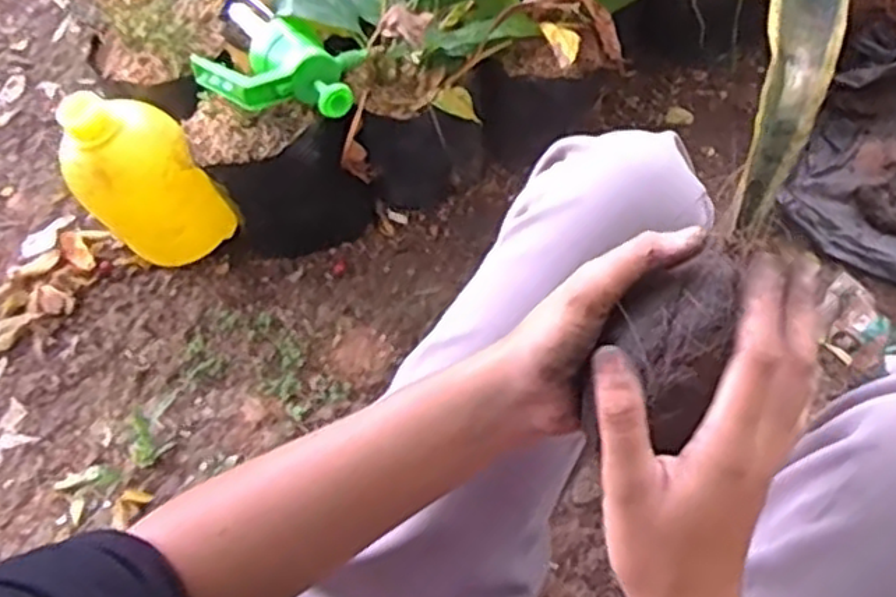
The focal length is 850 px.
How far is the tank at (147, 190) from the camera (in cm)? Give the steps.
Endpoints: (78, 91), (192, 263)
Physical size ≈ 22.9 cm
Size in pixels = √((192 − 78)² + (263 − 91)²) = 206 px
Depth = focal length × physical size ÷ size in pixels = 850 × 22.9 ÷ 206 = 94.5 cm
